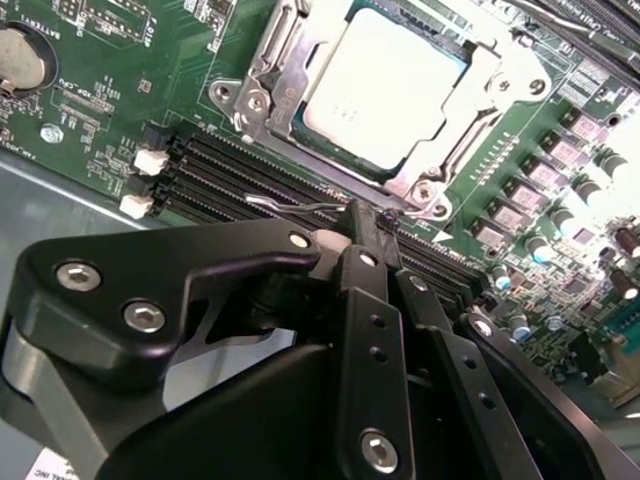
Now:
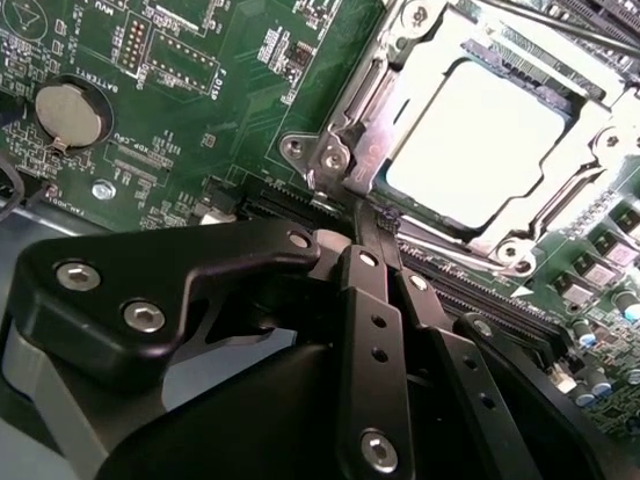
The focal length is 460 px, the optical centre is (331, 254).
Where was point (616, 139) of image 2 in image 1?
[507, 84]
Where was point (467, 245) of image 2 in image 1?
[384, 187]
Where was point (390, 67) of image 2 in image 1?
[299, 14]
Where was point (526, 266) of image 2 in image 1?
[443, 210]
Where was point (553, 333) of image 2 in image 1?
[473, 277]
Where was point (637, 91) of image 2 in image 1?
[520, 38]
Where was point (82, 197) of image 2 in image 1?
[33, 141]
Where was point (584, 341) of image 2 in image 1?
[501, 284]
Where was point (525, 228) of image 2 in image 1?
[437, 172]
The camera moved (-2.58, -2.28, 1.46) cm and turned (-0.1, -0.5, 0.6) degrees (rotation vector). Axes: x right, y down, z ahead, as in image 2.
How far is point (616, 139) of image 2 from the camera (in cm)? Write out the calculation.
In image 1: (507, 84)
Lens distortion: small
Corrected for the turn = (507, 84) rotated by (0.1, 0.5, -0.6) degrees = (510, 81)
Parallax in x = 510 - 616 = -106 px
Pixels from centre = 510 - 331 = 179 px
Depth = (focal length · move right - pixels from centre · move ahead) / parallax = (460 · (-2.58) - 179 · 1.46) / (-106) = (-1186.8 - 261.34) / (-106) = -1448.14 / (-106) = 13.7 cm
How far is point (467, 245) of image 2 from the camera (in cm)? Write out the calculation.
In image 1: (384, 187)
Lens distortion: small
Corrected for the turn = (384, 187) rotated by (0.1, 0.5, -0.6) degrees = (387, 186)
Parallax in x = 387 - 467 = -80 px
Pixels from centre = 387 - 331 = 56 px
Depth = (focal length · move right - pixels from centre · move ahead) / parallax = (460 · (-2.58) - 56 · 1.46) / (-80) = (-1186.8 - 81.76) / (-80) = -1268.56 / (-80) = 15.9 cm
